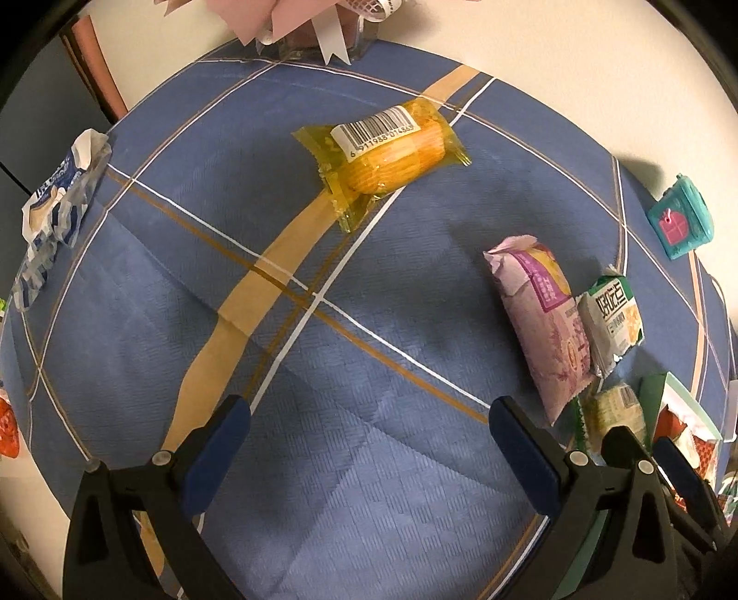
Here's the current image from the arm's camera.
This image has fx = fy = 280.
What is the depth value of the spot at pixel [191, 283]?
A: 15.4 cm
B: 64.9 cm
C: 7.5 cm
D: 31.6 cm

A

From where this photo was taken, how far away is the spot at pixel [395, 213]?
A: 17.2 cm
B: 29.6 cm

A

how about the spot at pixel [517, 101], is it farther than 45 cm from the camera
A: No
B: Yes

A

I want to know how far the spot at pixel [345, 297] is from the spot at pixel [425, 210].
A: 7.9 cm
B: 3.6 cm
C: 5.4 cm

A

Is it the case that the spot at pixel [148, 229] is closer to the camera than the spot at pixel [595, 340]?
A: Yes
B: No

B

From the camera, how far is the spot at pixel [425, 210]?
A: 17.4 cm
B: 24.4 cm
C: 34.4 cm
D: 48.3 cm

A

